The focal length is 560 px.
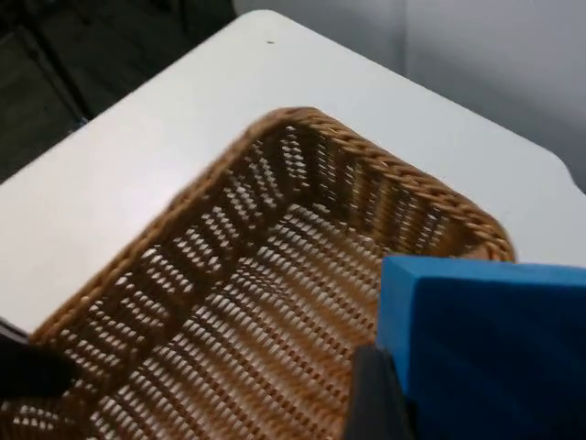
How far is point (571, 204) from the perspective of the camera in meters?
0.573

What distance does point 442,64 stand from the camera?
73.1 cm

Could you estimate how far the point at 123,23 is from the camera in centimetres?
234.9

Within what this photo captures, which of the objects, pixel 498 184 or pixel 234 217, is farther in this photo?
pixel 498 184

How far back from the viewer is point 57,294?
1.948 ft

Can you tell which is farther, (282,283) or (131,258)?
(282,283)

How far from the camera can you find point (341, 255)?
500 millimetres

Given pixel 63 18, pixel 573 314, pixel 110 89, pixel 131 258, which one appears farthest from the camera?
pixel 63 18

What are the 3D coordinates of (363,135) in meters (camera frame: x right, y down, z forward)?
(0.086, -0.121, 0.670)

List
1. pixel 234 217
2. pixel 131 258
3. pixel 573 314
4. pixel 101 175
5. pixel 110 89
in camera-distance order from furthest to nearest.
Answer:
pixel 110 89
pixel 101 175
pixel 234 217
pixel 131 258
pixel 573 314

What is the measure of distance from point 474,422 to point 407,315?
0.021 m

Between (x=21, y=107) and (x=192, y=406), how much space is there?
1.958 meters

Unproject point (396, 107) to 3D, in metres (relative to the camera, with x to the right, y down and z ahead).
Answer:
(0.129, -0.158, 0.690)

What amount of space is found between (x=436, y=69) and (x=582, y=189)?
23.9 centimetres

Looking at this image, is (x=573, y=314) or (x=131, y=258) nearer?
(x=573, y=314)

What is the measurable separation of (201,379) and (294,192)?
0.616 ft

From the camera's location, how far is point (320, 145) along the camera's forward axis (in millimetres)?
464

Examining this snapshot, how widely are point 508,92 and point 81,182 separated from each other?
52.9 cm

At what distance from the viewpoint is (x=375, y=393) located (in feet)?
0.313

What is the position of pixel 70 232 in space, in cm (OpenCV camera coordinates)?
(-25.4, -0.4, 64.2)

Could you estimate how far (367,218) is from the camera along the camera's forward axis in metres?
0.493

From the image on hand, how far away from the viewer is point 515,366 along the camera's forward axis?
3.84 inches

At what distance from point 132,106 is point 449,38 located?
1.377 feet
